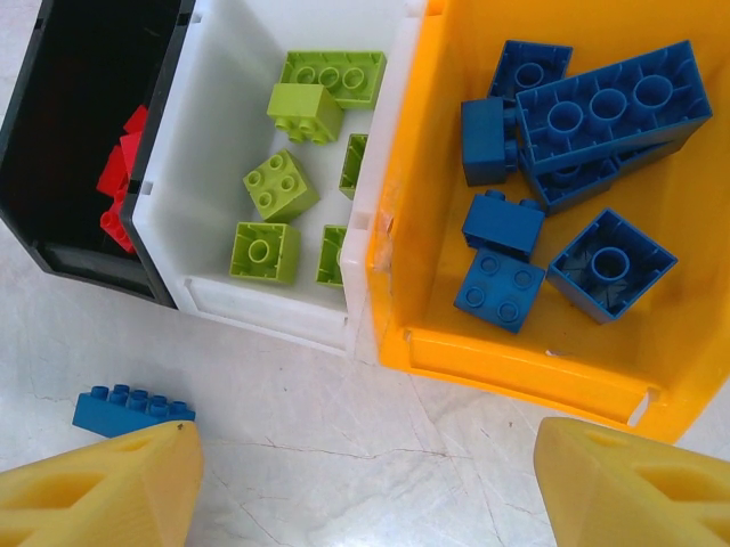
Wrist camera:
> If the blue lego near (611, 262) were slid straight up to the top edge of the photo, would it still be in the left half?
no
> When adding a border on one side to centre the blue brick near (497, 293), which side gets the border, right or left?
right
